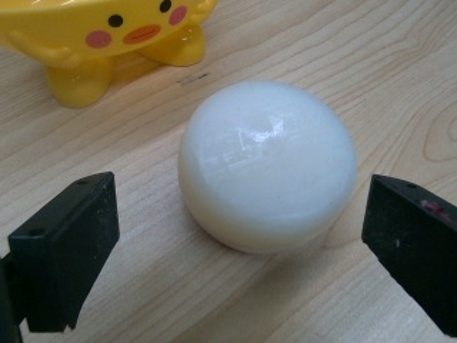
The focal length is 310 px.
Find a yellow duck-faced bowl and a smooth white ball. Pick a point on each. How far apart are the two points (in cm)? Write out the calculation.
Yellow duck-faced bowl: at (84, 32), depth ≈ 11.6 cm
Smooth white ball: at (267, 172), depth ≈ 10.4 cm
Offset in the image plane ≈ 8.5 cm
Depth offset = 11.6 − 10.4 = 1.2 cm
Distance = √(offset in the image plane² + depth offset²) = √(8.5² + 1.2²) = 8.6 cm
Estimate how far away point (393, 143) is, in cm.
15.8
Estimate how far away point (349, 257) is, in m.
0.129
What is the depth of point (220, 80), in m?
0.171
